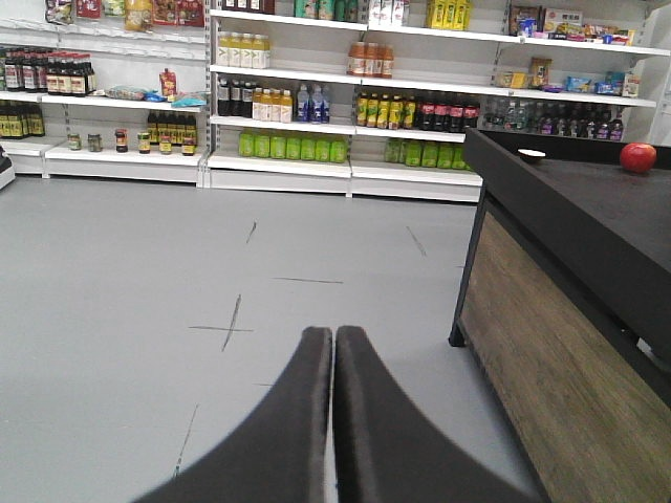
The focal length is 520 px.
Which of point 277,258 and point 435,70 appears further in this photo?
point 435,70

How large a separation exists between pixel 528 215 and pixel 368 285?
114.0 cm

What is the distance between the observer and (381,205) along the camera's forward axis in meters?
3.25

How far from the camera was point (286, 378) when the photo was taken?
9.1 cm

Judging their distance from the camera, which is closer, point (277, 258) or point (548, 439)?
point (548, 439)

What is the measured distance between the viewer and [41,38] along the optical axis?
10.796 feet

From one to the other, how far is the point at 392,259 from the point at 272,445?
246.5 centimetres

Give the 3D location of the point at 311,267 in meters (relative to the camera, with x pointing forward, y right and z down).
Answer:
(2.342, -0.095, 0.145)

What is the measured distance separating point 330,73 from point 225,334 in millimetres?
2202

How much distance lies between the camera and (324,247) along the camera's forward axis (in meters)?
2.56

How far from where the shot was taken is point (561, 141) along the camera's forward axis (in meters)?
1.63

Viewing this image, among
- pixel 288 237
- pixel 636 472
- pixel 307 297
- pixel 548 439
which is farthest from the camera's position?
pixel 288 237

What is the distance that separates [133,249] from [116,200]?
0.69m

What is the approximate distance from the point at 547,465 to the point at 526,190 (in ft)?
1.98

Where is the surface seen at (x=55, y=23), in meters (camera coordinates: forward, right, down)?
(3.231, -1.716, -1.316)

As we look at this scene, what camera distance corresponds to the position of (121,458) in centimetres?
128.3

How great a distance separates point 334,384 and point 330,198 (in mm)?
3205

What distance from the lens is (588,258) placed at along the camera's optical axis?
35.62 inches

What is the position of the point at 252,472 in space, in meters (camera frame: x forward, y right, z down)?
(0.063, -0.010, 0.029)

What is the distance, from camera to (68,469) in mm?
1238

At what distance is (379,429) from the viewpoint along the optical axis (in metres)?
0.08

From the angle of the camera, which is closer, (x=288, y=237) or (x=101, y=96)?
(x=288, y=237)

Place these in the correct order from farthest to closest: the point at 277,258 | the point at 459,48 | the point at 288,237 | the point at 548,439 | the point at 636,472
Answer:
the point at 459,48 → the point at 288,237 → the point at 277,258 → the point at 548,439 → the point at 636,472
